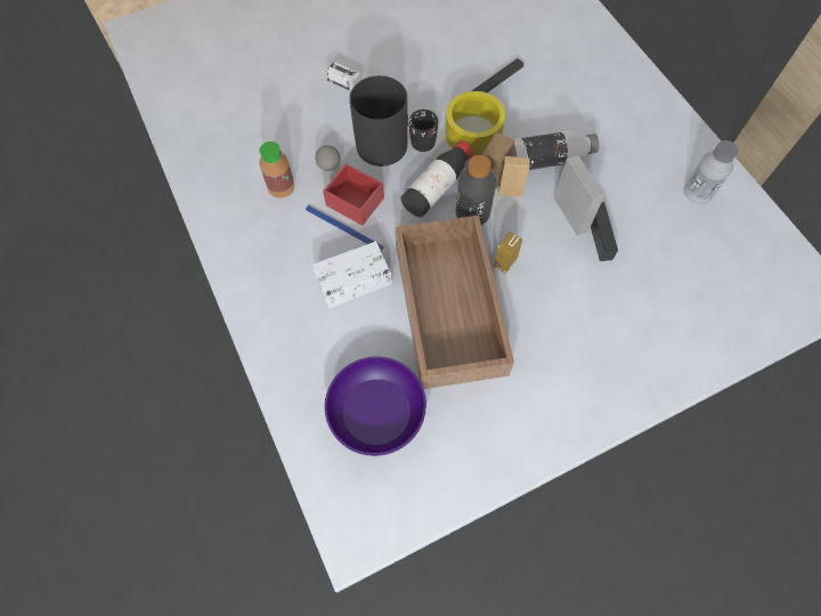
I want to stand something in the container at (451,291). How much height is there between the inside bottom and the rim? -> 4 centimetres.
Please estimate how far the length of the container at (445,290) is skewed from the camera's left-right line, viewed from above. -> 81°.
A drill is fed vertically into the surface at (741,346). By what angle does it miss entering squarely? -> 0°.
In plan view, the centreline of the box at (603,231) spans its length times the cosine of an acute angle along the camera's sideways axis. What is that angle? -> 83°.
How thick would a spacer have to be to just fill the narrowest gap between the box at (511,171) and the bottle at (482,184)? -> 2 centimetres.
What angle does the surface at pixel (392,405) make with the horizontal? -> 0°.
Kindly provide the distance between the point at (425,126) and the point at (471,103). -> 8 centimetres.
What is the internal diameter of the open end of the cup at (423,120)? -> 4 centimetres.
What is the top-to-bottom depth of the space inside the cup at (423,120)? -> 4 centimetres.
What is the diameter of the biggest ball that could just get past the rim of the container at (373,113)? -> 8 centimetres.
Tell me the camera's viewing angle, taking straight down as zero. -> 25°.
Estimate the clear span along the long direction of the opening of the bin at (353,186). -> 6 centimetres.
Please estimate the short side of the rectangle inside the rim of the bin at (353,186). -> 5 centimetres.
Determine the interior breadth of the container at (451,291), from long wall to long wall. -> 11 centimetres.
